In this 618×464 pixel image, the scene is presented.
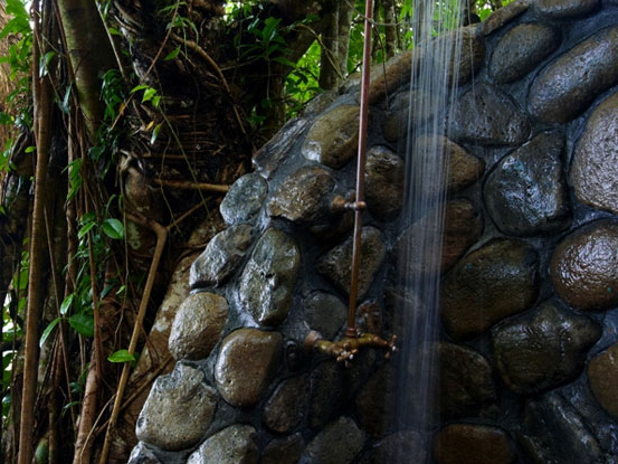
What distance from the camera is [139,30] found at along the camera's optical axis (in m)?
1.86

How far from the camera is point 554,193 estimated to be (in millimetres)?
1688

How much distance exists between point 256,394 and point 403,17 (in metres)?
1.46

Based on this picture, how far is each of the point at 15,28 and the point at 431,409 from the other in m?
1.52

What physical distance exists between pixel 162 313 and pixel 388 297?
0.58 meters

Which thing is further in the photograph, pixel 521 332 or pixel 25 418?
pixel 25 418

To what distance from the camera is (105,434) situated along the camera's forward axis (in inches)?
75.0

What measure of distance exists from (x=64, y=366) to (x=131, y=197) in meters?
0.54

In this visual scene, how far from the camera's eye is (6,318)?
235 centimetres

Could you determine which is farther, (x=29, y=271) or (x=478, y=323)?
(x=29, y=271)

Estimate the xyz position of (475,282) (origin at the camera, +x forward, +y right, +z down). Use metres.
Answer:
(1.77, 0.36, 0.11)

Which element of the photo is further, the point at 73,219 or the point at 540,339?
the point at 73,219

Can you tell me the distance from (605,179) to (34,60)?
5.01 ft

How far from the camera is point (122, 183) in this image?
1.98m

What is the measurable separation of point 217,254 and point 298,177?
25cm

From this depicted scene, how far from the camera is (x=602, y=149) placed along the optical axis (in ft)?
5.37

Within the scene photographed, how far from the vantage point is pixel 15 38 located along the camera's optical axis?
302 cm

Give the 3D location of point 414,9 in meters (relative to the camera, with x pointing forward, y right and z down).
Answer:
(1.75, 0.23, -0.50)

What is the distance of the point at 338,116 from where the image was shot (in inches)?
67.8

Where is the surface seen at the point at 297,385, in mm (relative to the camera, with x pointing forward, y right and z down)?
(1626, -29, 322)

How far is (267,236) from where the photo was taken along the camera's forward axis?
1.63 m
